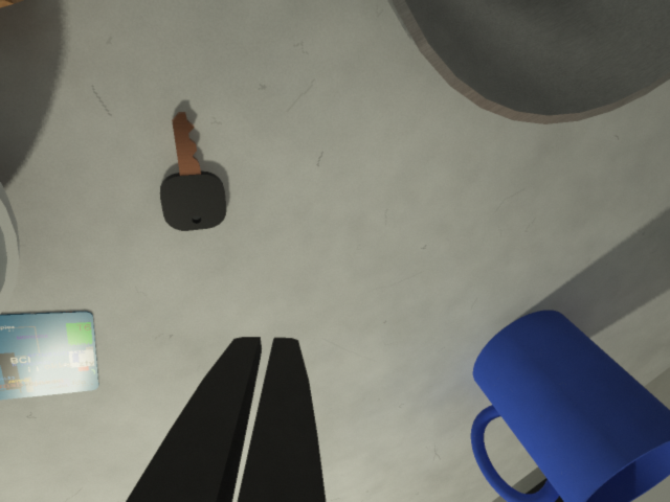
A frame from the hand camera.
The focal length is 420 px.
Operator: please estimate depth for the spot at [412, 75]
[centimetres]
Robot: About 18.4 cm.
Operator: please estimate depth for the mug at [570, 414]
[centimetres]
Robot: About 26.4 cm.
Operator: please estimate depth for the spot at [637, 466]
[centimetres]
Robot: About 29.8 cm.
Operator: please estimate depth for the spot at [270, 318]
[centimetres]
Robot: About 23.6 cm.
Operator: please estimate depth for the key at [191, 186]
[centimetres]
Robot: About 17.5 cm.
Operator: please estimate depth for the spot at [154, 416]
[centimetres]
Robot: About 24.9 cm.
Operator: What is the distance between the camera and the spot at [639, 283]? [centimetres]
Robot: It's about 35.1 cm away.
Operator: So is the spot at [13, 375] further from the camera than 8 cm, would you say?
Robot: Yes.
